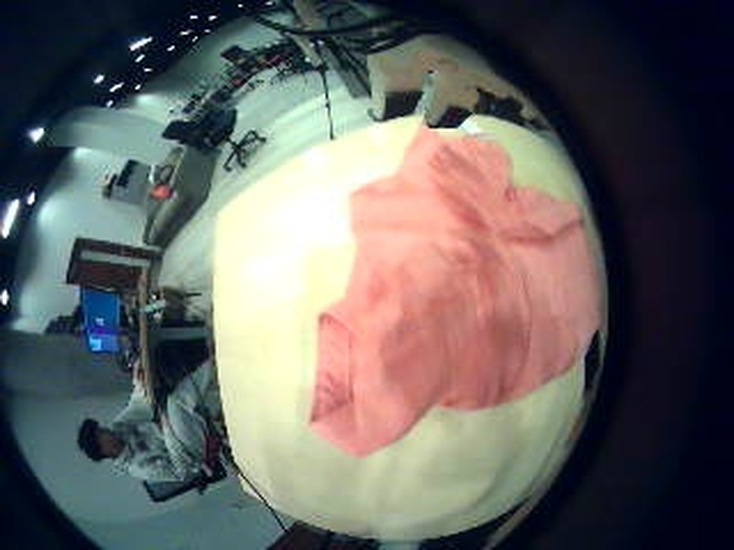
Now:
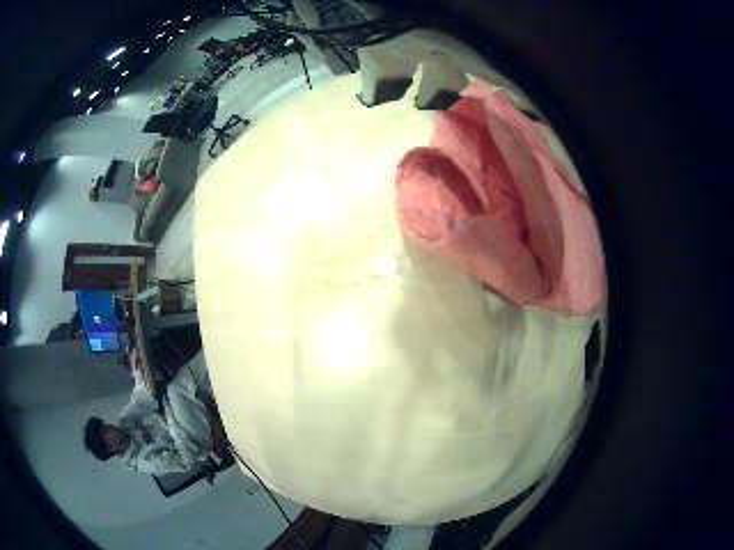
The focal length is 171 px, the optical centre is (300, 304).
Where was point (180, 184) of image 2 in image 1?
[194, 194]
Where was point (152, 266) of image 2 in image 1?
[157, 271]
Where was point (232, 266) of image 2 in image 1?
[253, 309]
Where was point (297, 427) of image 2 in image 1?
[302, 452]
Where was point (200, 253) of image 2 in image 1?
[220, 286]
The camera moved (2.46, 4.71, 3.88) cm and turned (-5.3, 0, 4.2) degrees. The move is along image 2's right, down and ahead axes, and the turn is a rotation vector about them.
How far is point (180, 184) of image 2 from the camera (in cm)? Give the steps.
In image 1: (194, 194)
Lens distortion: too large to triangulate
Estimated depth ~ 175.6 cm
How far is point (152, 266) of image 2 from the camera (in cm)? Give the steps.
In image 1: (157, 271)
Lens distortion: too large to triangulate
Estimated depth ~ 310.7 cm
